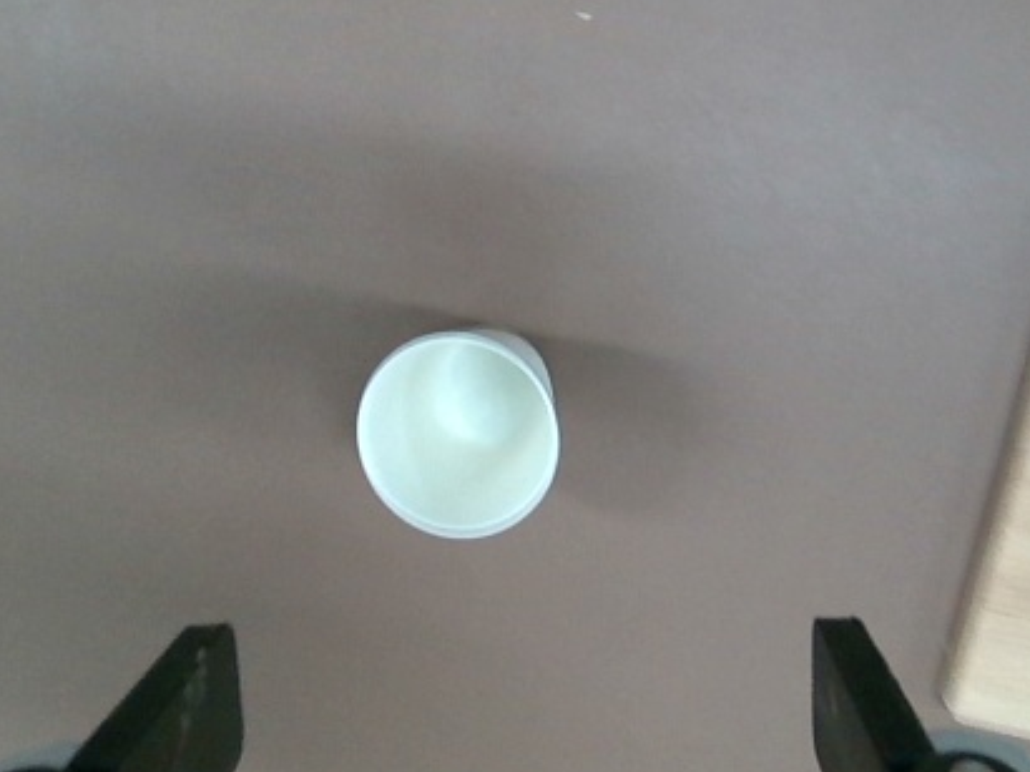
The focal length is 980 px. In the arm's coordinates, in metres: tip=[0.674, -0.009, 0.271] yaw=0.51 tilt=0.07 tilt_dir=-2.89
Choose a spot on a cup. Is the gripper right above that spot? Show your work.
Cup: at (458, 408)
Where the gripper would land: (599, 354)
Gap right in the picture ≈ -0.063 m
Gap up in the picture ≈ -0.023 m
Picture right, in the arm's axes = (cos(yaw), sin(yaw)) = (cos(0.51), sin(0.51)) = (0.873, 0.488)
Picture up, in the arm's axes = (-sin(yaw), cos(yaw)) = (-0.488, 0.873)
Move = gap right · picture right + gap up · picture up = -0.063 · (0.873, 0.488) + (-0.023) · (-0.488, 0.873) = (-0.044, -0.051) m
Target = tip + move = (0.674, -0.009) + (-0.044, -0.051) = (0.630, -0.060) m
Length of the move = √((-0.044)² + (-0.051)²) = 0.067 m
Lined up (within 0.02 m)? 0.067 ≥ 0.02, so no
